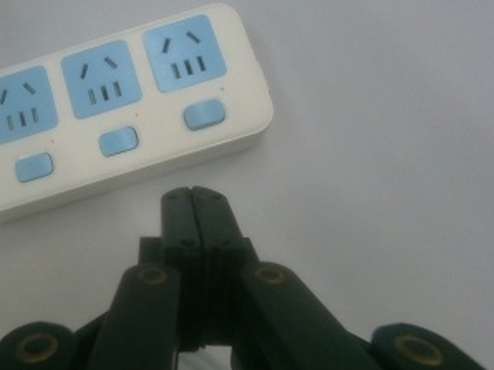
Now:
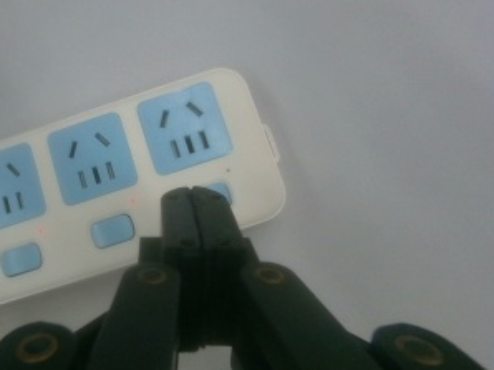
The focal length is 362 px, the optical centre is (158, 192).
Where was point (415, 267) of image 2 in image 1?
[388, 189]
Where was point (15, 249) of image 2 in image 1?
[29, 158]
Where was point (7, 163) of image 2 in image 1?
[24, 83]
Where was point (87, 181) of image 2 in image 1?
[96, 98]
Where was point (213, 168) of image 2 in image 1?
[209, 87]
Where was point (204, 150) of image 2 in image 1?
[201, 72]
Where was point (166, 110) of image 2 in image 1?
[168, 38]
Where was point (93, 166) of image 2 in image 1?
[102, 85]
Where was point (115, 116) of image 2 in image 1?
[122, 43]
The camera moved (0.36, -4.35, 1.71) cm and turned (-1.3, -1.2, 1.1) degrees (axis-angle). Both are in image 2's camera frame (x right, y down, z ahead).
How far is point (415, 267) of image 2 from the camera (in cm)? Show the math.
Match in image 1: (388, 189)
Lens distortion: small
With the camera's turn undone = (388, 189) rotated by (1.3, 1.2, -1.1) degrees = (399, 176)
Parallax in y = 176 - 267 = -91 px
Pixels from centre = 176 - 192 = -16 px
Depth = (focal length * move down - pixels from centre * move ahead) / parallax = (362 * (-4.35) - (-16) * 1.71) / (-91) = (-1574.7 - (-27.36)) / (-91) = -1547.34 / (-91) = 17.0 cm
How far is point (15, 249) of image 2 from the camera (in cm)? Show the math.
Match in image 1: (29, 158)
Lens distortion: small
With the camera's turn undone = (29, 158) rotated by (1.3, 1.2, -1.1) degrees = (36, 152)
Parallax in y = 152 - 249 = -97 px
Pixels from centre = 152 - 192 = -40 px
Depth = (focal length * move down - pixels from centre * move ahead) / parallax = (362 * (-4.35) - (-40) * 1.71) / (-97) = (-1574.7 - (-68.4)) / (-97) = -1506.3 / (-97) = 15.5 cm
